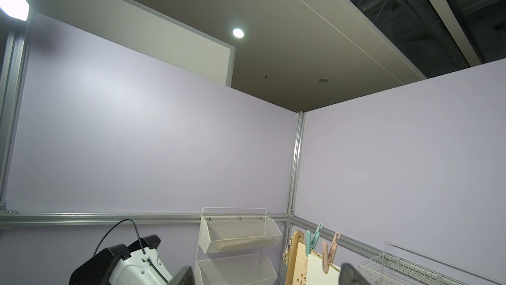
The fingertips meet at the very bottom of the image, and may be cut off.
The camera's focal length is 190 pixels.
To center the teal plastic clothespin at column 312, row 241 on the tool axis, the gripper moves 11.2 cm to the right and 27.0 cm down.
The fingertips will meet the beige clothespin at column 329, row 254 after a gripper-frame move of 13.3 cm to the right, 24.6 cm down and 22.1 cm forward.
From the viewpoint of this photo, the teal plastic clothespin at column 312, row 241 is 46.2 cm away.
